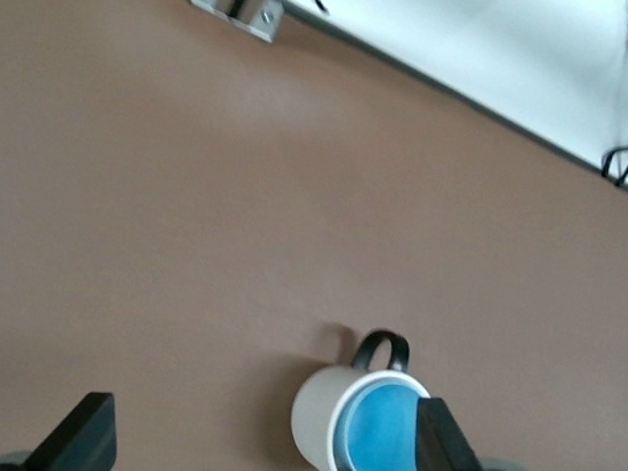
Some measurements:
Point column 480, row 347 sits fifty-one centimetres from the camera.
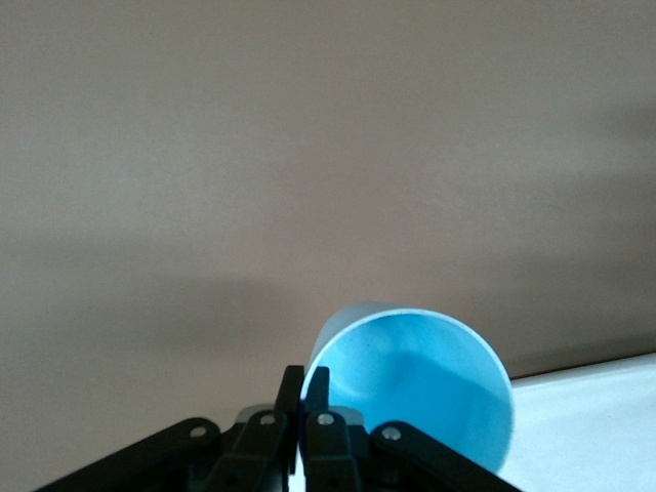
Point column 78, row 264 sits thirty-nine centimetres from the camera.
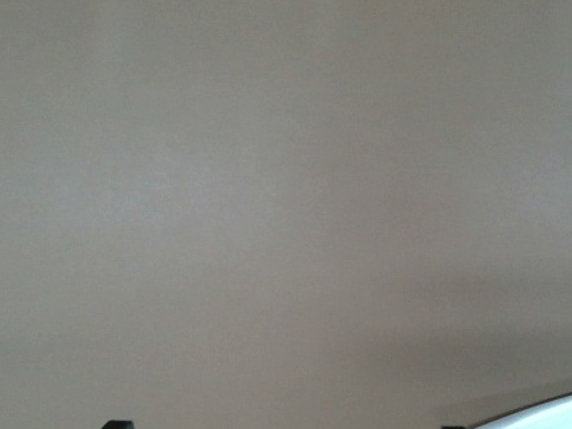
Point column 275, row 260 sits sixty centimetres from the camera.
